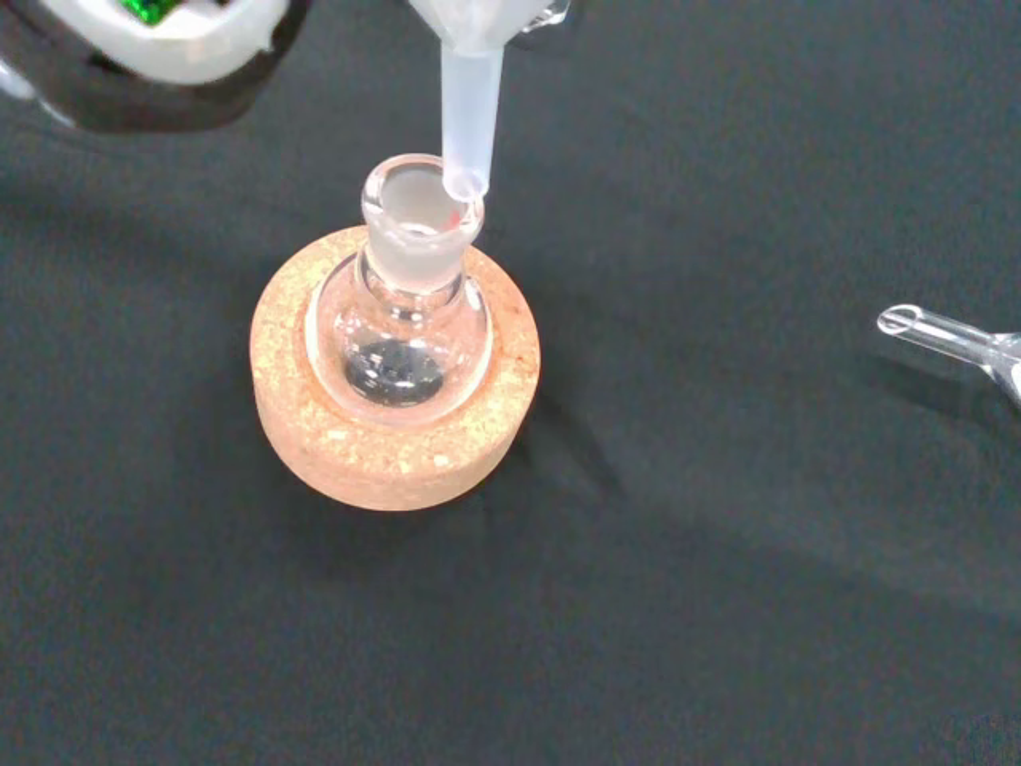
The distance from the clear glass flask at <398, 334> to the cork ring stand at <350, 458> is three centimetres.
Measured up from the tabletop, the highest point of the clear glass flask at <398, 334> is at nine centimetres.
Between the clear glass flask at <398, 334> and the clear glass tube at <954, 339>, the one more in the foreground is the clear glass flask.
